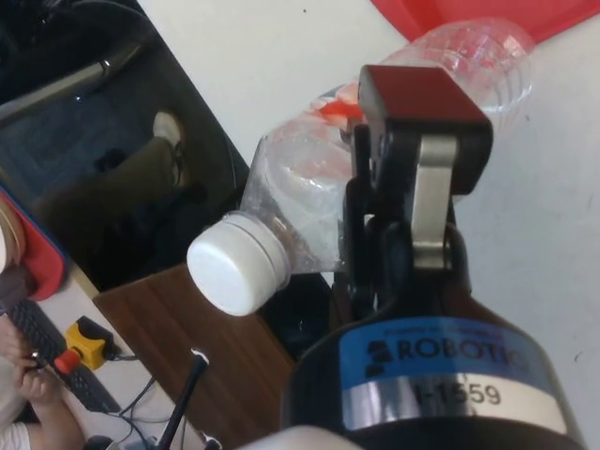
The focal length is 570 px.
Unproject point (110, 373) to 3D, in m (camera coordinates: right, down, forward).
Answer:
(-0.426, 0.310, 1.280)

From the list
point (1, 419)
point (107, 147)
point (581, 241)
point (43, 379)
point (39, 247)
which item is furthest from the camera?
point (107, 147)

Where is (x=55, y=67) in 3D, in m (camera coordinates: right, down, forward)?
(-0.621, -0.424, 1.456)

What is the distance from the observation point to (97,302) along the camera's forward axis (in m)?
1.083

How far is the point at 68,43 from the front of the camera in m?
1.389

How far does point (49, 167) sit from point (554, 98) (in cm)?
224.5

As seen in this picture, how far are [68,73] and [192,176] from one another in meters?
0.510

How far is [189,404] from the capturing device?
112.1cm

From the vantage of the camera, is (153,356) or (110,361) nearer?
(153,356)

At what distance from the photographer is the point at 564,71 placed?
0.412 meters

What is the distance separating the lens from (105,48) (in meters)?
1.552

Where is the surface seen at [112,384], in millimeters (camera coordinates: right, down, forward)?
(-428, 342, 1306)

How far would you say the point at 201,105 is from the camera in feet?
5.570

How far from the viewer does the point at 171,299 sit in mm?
932

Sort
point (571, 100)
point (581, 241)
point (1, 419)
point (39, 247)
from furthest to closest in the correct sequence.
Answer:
point (1, 419) > point (39, 247) > point (581, 241) > point (571, 100)

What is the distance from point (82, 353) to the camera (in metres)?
1.162

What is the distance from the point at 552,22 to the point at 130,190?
1379 mm

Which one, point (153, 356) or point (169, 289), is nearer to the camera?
point (169, 289)

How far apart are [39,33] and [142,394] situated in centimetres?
83.0

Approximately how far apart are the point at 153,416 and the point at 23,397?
50.0cm

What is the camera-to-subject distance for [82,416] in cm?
151.6

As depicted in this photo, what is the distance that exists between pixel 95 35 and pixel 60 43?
0.385 ft
